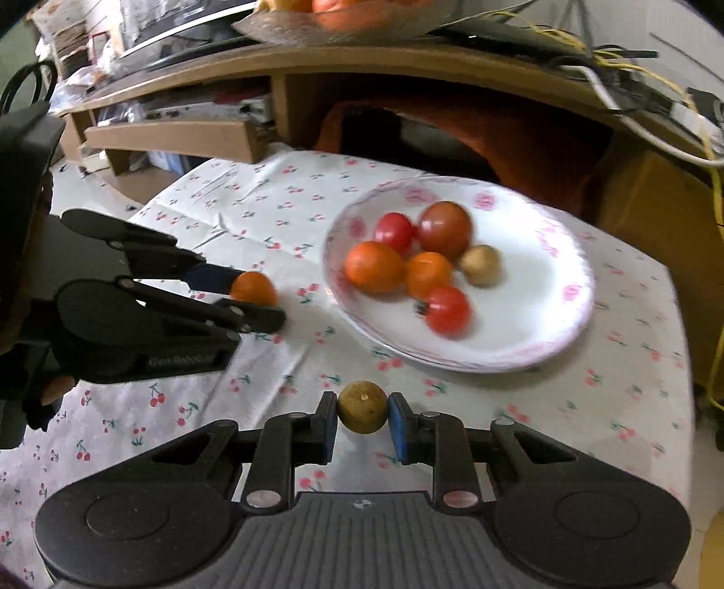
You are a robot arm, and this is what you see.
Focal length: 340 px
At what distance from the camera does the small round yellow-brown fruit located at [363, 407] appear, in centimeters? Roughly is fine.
13 centimeters, roughly.
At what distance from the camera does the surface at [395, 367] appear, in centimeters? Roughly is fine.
20 centimeters, roughly.
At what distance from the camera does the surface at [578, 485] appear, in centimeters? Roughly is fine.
5 centimeters, roughly.
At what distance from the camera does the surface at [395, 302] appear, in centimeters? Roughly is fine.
22 centimeters, roughly.
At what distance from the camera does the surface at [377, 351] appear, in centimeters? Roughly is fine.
21 centimeters, roughly.
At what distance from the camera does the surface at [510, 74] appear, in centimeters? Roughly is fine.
21 centimeters, roughly.
